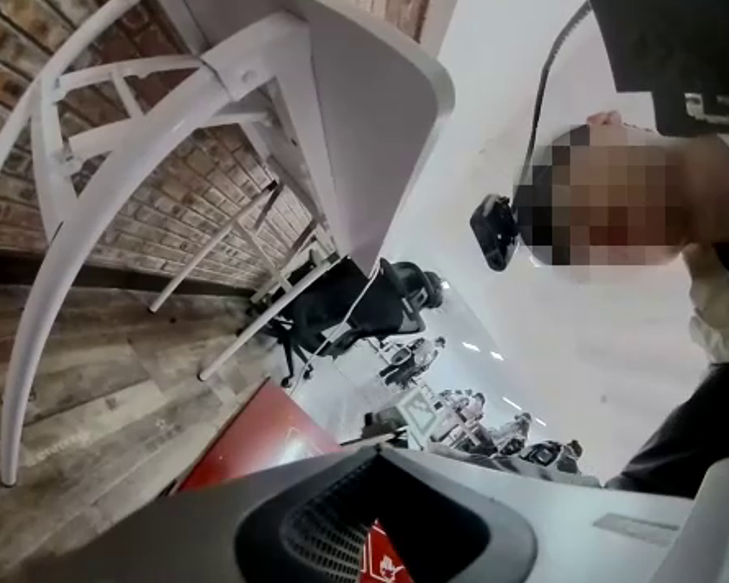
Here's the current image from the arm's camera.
Please determine how far apart the spot at pixel (x=194, y=416) and the spot at (x=254, y=447) are. No need to be exact.
Answer:
roughly 79 cm
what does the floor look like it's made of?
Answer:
wood planks
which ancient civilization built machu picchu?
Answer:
the inca
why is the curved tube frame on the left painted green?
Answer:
it's not green, the curved tube frame is white.
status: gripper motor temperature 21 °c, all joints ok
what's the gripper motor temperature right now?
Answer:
21 °c
Of the spot at pixel (x=300, y=243) and the spot at pixel (x=439, y=269), which is a longer way from the camera?
Answer:
the spot at pixel (x=439, y=269)
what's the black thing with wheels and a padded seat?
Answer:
an office chair
If I'm looking through this camera, how far away is the spot at pixel (x=277, y=226)? No need to be exact.
Answer:
I'd estimate 142 cm.
So how far away from us is the spot at (x=254, y=447) in this picture? No need to be exact.
Answer:
I'd estimate 13 cm.
